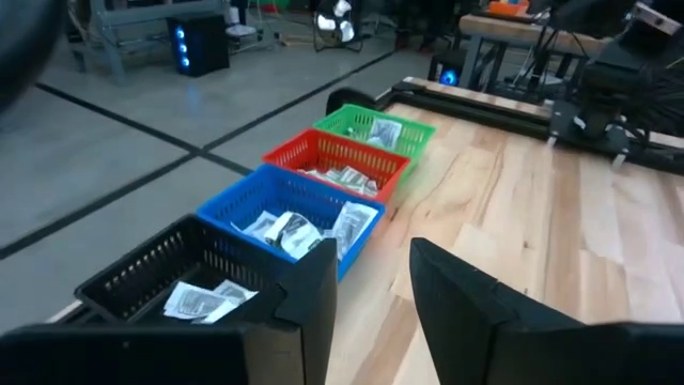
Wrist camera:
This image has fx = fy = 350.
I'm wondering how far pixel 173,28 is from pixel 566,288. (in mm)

Roughly 3575 millimetres.

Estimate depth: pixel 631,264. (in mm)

The camera is 387 millimetres from pixel 631,264.

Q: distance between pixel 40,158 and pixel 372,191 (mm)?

Around 2365 millimetres, point to point.

